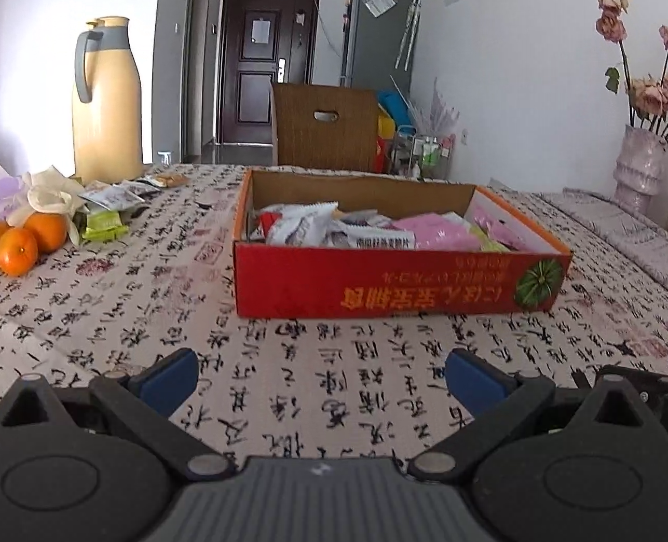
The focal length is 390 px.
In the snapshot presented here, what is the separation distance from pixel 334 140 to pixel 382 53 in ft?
6.71

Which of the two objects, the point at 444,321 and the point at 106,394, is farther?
the point at 444,321

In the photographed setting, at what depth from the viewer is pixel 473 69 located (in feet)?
5.98

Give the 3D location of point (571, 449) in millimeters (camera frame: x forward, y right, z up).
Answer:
(57, 44, -34)

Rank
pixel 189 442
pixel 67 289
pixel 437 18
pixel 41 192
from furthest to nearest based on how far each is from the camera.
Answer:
pixel 437 18 → pixel 41 192 → pixel 67 289 → pixel 189 442

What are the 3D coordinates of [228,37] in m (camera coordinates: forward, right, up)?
(4.020, -1.290, 2.870)

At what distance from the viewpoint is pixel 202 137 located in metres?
3.86

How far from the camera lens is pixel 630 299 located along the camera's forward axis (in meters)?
0.42

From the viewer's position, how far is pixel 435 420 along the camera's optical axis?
0.24 meters

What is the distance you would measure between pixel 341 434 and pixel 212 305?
0.555 feet

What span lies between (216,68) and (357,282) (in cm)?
478.9

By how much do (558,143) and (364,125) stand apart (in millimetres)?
730

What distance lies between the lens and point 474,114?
186.7 cm

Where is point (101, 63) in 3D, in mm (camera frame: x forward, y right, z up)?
(503, -394, 351)

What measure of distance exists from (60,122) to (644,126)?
11.151ft

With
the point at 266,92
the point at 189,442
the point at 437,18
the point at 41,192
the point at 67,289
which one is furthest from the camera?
the point at 266,92

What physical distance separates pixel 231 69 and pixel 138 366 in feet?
15.90

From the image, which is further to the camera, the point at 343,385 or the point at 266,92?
the point at 266,92

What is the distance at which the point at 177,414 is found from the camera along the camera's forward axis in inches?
8.67

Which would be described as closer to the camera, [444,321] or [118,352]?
[118,352]

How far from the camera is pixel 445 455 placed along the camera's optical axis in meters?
0.06

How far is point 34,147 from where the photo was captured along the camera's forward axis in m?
2.35

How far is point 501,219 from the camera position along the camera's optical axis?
46.9 cm
